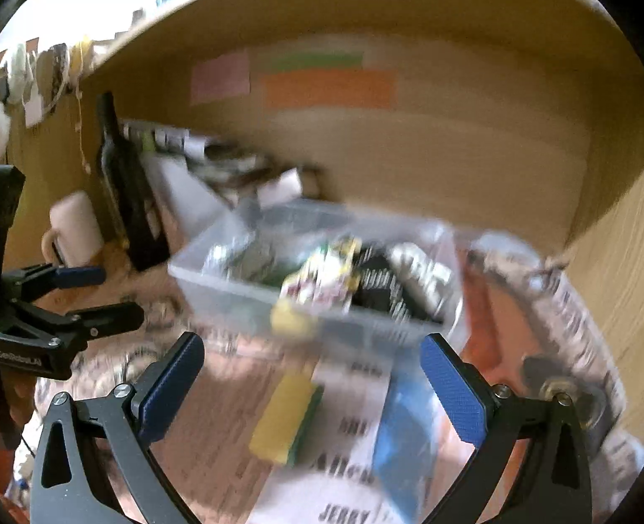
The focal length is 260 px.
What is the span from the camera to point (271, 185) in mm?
353

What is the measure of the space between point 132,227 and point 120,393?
333mm

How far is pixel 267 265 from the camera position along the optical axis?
250mm

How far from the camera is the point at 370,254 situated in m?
0.209

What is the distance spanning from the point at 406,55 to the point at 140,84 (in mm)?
482

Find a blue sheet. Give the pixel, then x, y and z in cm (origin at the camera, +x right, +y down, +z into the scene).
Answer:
[406,431], at (6.4, 12.5, 15.5)

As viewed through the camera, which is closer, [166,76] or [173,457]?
[173,457]

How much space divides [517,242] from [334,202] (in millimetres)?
305

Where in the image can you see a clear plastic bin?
(233, 297)

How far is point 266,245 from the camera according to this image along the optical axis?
0.252m

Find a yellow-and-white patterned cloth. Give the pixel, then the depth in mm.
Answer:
[326, 272], 200 mm

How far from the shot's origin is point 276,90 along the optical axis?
0.339 meters

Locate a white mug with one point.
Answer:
[75, 229]

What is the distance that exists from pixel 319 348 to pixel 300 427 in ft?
0.264

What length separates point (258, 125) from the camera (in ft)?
1.255

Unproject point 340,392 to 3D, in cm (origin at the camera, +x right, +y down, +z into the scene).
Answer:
(1.5, 10.3, 18.6)

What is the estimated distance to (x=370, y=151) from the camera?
0.348 m

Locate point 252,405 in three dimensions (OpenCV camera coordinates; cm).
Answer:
(-5.3, 11.2, 17.3)

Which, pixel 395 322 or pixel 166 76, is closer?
pixel 395 322

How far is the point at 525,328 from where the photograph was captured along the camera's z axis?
22.9cm
